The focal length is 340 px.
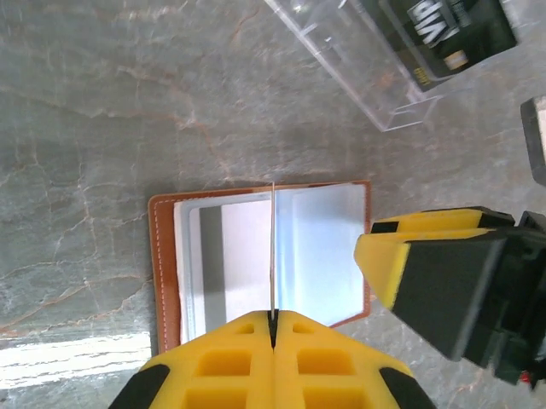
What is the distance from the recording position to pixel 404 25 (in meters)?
0.199

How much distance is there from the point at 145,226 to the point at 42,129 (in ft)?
0.199

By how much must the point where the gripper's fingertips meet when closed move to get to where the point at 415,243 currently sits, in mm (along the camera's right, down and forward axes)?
(65, -18, 57)

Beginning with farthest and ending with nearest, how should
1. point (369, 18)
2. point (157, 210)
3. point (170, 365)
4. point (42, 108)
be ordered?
point (369, 18) → point (157, 210) → point (42, 108) → point (170, 365)

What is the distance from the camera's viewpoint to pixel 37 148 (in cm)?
13.9

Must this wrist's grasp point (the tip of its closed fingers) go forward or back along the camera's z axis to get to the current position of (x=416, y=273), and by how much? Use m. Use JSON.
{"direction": "forward", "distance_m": 0.058}

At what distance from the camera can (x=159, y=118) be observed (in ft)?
0.540

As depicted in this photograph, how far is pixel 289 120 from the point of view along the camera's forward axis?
207 mm

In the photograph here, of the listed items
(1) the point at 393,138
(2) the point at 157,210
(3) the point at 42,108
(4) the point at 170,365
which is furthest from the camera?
(1) the point at 393,138

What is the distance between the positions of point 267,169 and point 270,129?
0.023 meters

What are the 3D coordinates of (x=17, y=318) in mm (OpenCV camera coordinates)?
(-107, 48, 141)

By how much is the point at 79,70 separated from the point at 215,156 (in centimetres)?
7.3

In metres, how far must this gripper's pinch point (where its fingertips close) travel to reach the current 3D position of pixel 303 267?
0.119

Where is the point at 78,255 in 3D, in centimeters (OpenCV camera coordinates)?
(-8.6, 2.3, 15.2)

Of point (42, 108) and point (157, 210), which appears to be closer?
point (42, 108)

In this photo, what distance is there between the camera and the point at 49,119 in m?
0.140

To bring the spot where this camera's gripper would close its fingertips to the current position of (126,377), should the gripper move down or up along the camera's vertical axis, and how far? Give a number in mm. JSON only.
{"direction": "down", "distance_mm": 53}

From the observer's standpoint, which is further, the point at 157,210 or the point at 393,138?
the point at 393,138

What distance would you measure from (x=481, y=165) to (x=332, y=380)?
35.6 cm

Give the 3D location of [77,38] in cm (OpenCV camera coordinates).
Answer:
(-8.2, -7.2, 14.3)

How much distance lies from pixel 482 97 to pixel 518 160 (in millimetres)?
111

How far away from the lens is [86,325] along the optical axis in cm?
15.6

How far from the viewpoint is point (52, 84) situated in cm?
14.0

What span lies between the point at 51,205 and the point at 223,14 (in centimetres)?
12.8

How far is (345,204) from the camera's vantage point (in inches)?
8.74

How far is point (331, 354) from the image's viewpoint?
7.0 centimetres

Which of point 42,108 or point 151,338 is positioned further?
point 151,338
